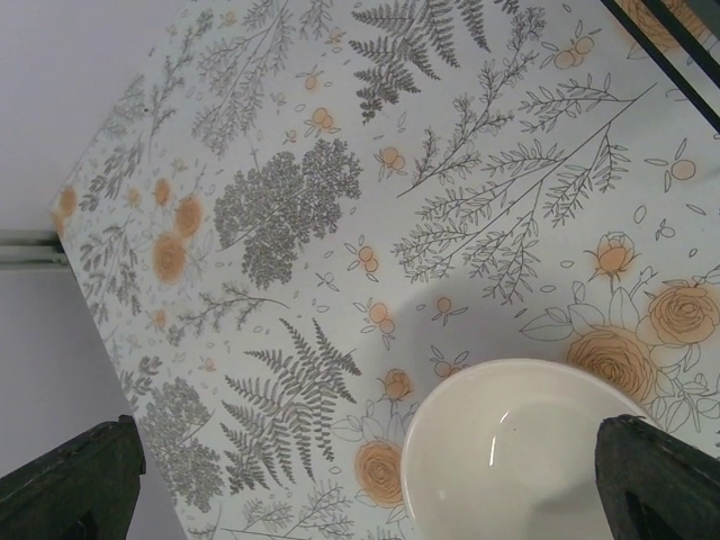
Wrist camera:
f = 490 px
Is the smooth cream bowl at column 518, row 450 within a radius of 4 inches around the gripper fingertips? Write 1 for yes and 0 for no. 0
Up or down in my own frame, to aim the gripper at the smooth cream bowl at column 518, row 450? down
